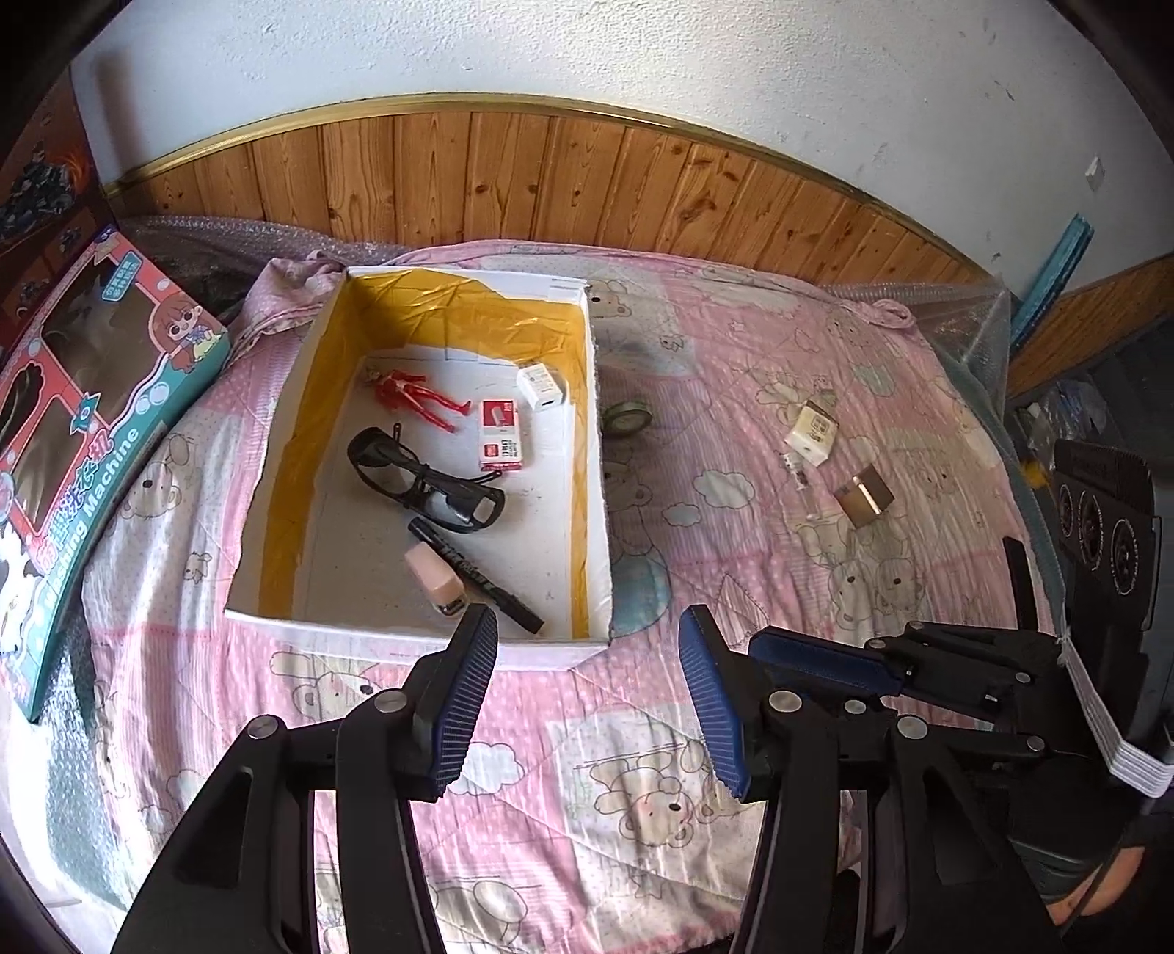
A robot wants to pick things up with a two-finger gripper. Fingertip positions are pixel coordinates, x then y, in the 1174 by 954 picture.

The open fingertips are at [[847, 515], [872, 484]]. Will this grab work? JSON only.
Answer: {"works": true}

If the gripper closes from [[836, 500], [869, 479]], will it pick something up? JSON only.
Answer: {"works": true}

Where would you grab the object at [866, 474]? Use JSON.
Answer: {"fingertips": [[842, 477], [875, 523]]}

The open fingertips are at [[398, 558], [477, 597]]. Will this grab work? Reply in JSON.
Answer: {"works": true}

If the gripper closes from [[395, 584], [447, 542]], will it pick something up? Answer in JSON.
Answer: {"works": true}

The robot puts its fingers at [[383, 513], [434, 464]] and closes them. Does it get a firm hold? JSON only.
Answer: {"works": true}

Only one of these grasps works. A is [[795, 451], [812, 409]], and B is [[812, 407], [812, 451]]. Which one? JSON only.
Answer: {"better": "A", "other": "finger_hits_object"}

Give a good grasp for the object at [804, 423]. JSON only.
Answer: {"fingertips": [[784, 410], [837, 451]]}

